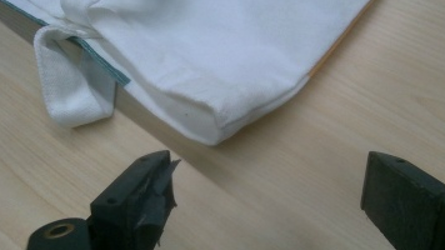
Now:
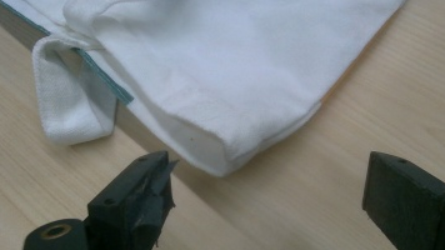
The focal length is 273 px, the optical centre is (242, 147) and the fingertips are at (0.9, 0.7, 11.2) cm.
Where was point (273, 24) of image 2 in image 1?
[259, 6]
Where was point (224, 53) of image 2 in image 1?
[214, 36]
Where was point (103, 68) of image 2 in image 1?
[100, 53]
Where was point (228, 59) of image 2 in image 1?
[217, 41]
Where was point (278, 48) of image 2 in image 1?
[265, 28]
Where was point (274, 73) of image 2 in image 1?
[262, 51]
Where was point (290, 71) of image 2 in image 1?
[278, 49]
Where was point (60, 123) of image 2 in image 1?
[63, 105]
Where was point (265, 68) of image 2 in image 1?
[253, 48]
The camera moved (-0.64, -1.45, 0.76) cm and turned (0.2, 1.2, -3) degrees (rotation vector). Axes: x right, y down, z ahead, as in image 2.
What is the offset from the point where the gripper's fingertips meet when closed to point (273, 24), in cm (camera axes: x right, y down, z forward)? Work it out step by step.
Match in image 1: (259, 6)
Lens distortion: small
Corrected for the turn = (259, 6) rotated by (-0.2, -1.2, 3) degrees = (261, 8)
Disparity in y = 8 − 24 = -16 px
Pixels from centre = 8 − 147 = -139 px
Depth = (focal length × move down − pixels from centre × move ahead) / disparity = (273 × (-1.45) − (-139) × 0.76) / (-16) = (-395.85 − (-105.64)) / (-16) = -290.21 / (-16) = 18.1 cm
Right of the camera = (x − centre x) × depth / focal length = (273 − 242) × 18.1 / 273 = 2.1 cm
Down from the camera = (y − centre y) × depth / focal length = (24 − 147) × 18.1 / 273 = -8.2 cm
Offset = (right, down, depth) − fingertips = (2.1, -8.2, 18.1) − (0.9, 0.7, 11.2) = (1.2, -8.9, 6.9) cm
Between the fingers? no
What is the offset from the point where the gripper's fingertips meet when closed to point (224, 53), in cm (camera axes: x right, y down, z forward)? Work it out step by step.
Match in image 1: (214, 36)
Lens distortion: small
Corrected for the turn = (214, 36) rotated by (-0.2, -1.2, 3) degrees = (214, 35)
Disparity in y = 35 − 53 = -18 px
Pixels from centre = 35 − 147 = -112 px
Depth = (focal length × move down − pixels from centre × move ahead) / disparity = (273 × (-1.45) − (-112) × 0.76) / (-18) = (-395.85 − (-85.12)) / (-18) = -310.73 / (-18) = 17.3 cm
Right of the camera = (x − centre x) × depth / focal length = (224 − 242) × 17.3 / 273 = -1.1 cm
Down from the camera = (y − centre y) × depth / focal length = (53 − 147) × 17.3 / 273 = -6.0 cm
Offset = (right, down, depth) − fingertips = (-1.1, -6.0, 17.3) − (0.9, 0.7, 11.2) = (-2.0, -6.7, 6.1) cm
Between the fingers? no
